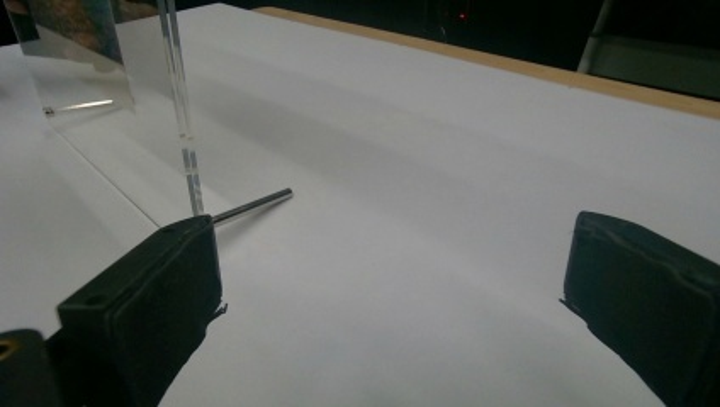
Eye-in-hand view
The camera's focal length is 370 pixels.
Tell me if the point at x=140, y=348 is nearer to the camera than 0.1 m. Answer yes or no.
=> Yes.
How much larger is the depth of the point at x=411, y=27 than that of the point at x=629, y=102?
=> Roughly 1.327 m farther from the camera.
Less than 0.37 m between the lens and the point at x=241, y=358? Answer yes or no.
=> Yes.
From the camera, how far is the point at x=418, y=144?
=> 0.274 m or so.
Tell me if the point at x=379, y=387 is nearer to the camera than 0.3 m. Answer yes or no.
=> Yes.
